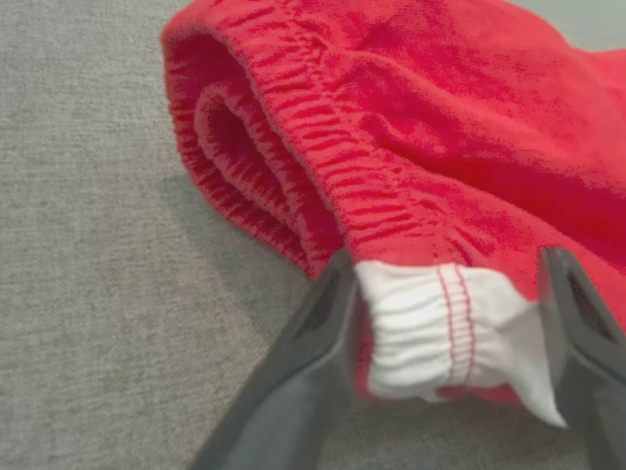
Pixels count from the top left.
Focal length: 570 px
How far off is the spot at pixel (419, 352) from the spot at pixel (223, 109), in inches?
3.0in
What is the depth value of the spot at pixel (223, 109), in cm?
14.0cm
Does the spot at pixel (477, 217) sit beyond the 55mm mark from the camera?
Yes
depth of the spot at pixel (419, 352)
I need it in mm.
97mm
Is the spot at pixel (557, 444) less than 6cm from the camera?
No
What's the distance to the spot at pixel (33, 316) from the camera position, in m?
0.131m
